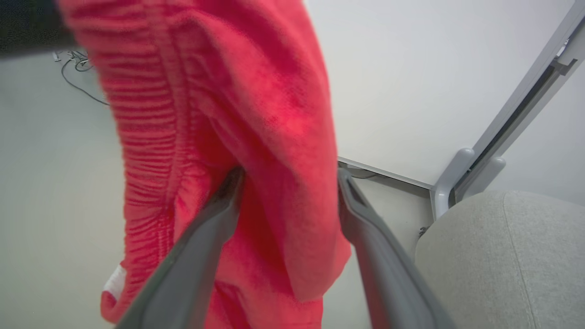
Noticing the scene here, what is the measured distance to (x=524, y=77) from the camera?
44.3cm

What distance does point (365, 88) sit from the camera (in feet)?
1.94

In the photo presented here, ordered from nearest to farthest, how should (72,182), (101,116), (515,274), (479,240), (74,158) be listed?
(515,274), (479,240), (72,182), (74,158), (101,116)

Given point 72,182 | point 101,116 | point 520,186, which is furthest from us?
point 101,116

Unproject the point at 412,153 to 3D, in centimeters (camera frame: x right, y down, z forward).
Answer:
(36.8, -3.0, 65.7)

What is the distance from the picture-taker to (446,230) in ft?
1.31

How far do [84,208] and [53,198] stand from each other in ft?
0.41

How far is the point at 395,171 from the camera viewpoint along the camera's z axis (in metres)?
0.72

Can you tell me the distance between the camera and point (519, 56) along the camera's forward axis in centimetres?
42.7

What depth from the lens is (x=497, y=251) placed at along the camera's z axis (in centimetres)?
27.9

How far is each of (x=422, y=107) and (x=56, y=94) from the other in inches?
65.45

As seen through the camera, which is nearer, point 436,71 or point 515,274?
point 515,274

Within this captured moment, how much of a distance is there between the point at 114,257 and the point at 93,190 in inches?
10.80

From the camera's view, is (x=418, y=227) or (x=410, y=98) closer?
(x=410, y=98)

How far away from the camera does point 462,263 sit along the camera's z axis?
0.31 m

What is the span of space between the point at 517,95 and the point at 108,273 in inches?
40.77

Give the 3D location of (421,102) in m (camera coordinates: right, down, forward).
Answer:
(0.338, -0.157, 0.559)

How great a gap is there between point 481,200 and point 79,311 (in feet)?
2.72

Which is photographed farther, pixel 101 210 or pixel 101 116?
pixel 101 116

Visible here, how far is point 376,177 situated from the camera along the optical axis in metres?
0.82

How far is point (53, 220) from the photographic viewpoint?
1.960 ft

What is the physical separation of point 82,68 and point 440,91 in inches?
73.38

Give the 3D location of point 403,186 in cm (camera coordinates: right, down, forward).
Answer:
(41.0, 8.2, 79.1)
